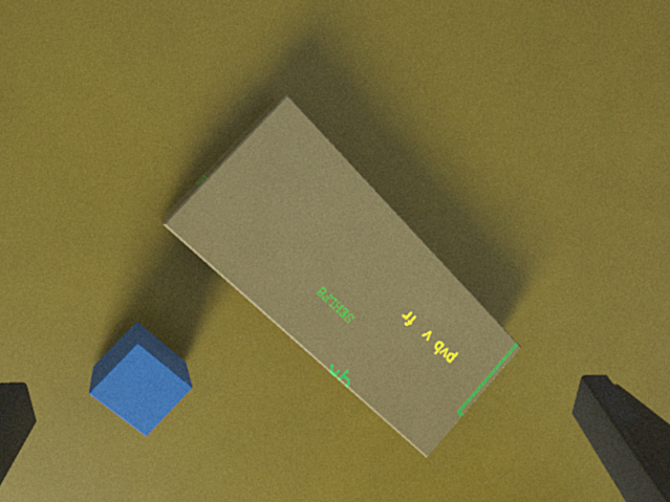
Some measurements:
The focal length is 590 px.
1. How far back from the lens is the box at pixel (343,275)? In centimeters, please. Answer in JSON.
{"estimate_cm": 27.4}
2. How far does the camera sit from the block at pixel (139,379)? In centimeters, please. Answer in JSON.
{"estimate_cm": 23.9}
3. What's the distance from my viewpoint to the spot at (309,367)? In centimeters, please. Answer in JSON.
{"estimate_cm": 29.9}
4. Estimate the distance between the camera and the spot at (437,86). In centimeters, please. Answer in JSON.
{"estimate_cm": 29.7}
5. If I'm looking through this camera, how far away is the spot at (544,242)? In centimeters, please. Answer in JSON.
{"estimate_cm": 33.4}
